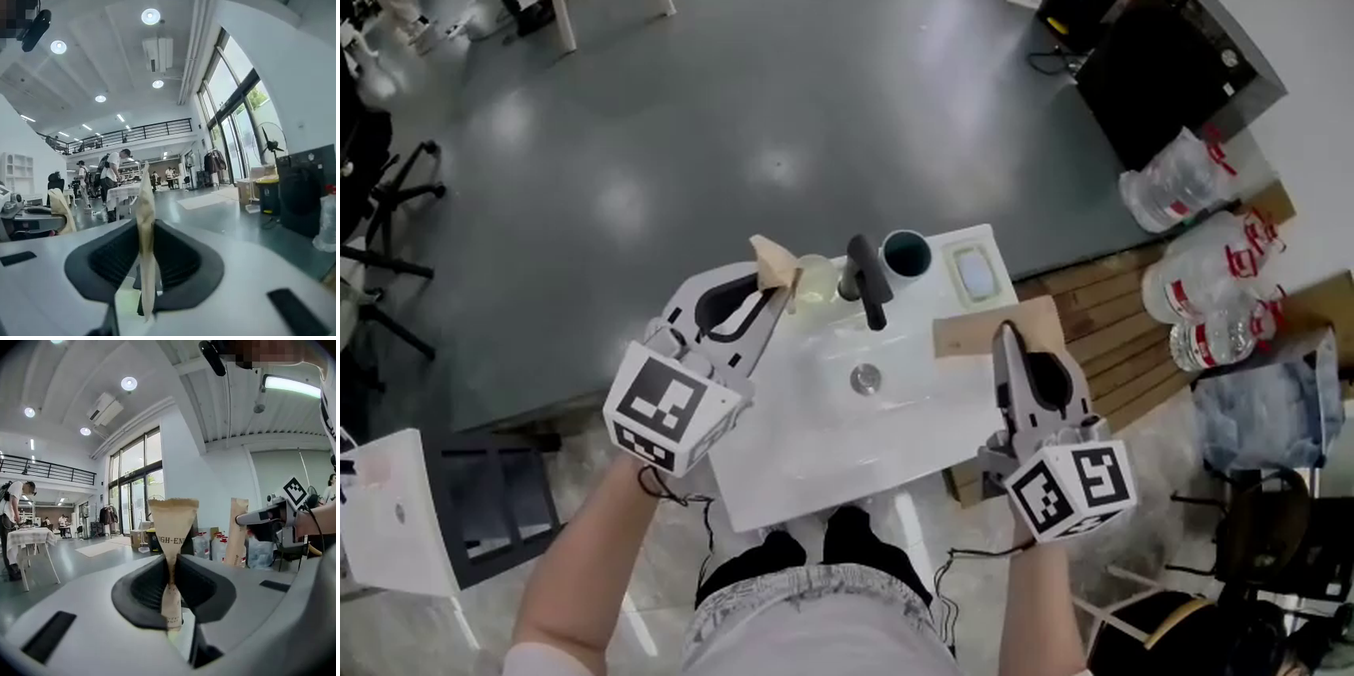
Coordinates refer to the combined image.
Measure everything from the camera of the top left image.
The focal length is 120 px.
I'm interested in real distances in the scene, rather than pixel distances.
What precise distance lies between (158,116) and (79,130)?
533.3cm

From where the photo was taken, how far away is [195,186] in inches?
218.36

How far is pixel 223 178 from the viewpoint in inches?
182.34

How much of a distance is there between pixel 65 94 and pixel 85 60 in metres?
2.400

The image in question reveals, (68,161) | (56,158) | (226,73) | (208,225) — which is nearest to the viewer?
(208,225)

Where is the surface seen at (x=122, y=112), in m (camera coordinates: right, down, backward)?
(-2.545, -3.191, -6.123)

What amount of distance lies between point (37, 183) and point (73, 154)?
3.548 metres

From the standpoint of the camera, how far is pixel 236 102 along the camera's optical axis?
2928mm

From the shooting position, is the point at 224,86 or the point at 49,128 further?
the point at 49,128

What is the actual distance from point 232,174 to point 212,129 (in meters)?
2.022

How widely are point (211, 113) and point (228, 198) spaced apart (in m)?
3.455

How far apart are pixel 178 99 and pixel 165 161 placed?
366.1 cm

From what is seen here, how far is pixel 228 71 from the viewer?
2.772 meters

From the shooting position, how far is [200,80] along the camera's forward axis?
430.8cm

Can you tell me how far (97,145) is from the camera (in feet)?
19.128

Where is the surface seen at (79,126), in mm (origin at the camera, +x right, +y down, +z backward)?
(-5627, -2712, -6148)

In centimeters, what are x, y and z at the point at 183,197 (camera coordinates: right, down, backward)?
(52.1, 97.9, -394.2)

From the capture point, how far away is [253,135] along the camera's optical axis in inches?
107.17

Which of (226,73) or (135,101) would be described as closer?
(226,73)

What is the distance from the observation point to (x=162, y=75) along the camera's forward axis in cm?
451.4

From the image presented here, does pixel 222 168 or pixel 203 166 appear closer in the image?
pixel 222 168

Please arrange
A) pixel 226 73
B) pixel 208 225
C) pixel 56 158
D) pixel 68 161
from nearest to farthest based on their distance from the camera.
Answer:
pixel 208 225, pixel 226 73, pixel 56 158, pixel 68 161

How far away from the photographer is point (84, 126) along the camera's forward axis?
6244 millimetres
